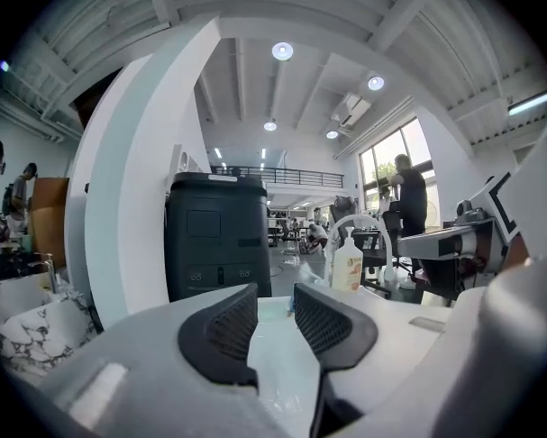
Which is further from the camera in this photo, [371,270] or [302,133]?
[302,133]

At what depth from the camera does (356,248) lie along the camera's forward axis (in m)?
0.46

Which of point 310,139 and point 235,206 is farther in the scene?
point 310,139

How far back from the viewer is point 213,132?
5.07m

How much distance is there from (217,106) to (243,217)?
625.4 cm

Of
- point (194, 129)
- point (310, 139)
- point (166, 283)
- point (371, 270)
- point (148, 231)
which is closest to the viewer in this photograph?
point (148, 231)

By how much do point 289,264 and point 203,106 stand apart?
6.42m

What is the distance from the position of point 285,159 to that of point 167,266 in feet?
20.54

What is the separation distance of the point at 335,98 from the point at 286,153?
3059mm

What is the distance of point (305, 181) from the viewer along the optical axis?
20.337ft

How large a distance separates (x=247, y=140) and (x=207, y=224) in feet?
19.82

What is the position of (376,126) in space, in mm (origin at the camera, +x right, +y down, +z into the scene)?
(3685, -3311, 3603)

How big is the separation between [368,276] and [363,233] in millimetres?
628

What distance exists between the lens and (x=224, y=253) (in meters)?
0.61

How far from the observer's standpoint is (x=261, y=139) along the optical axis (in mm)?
5521

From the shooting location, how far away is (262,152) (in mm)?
5810

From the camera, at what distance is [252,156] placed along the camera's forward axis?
19.136 feet

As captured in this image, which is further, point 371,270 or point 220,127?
point 220,127

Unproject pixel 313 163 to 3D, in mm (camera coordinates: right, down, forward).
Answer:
(1896, -2655, 6092)

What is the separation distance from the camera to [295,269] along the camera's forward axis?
2.36 m

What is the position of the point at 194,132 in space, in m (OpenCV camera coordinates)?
(-1.580, -1.734, 2.204)

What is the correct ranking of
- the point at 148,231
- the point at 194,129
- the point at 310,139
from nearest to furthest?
the point at 148,231
the point at 194,129
the point at 310,139

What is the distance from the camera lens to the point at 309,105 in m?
4.25
